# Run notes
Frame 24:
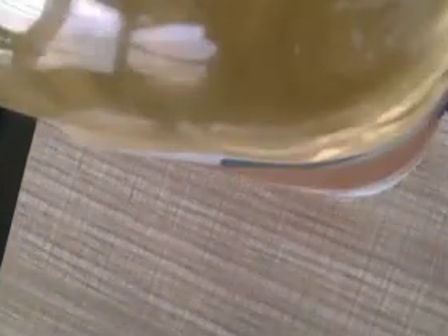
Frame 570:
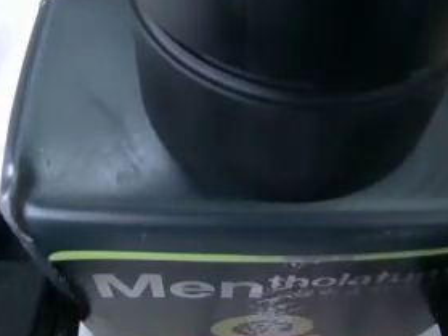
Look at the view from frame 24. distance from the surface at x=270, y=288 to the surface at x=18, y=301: 9.2 cm
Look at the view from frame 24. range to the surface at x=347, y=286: 16.1 cm
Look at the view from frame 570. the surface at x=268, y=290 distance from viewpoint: 7.5 cm
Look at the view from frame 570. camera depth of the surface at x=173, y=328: 9.1 cm
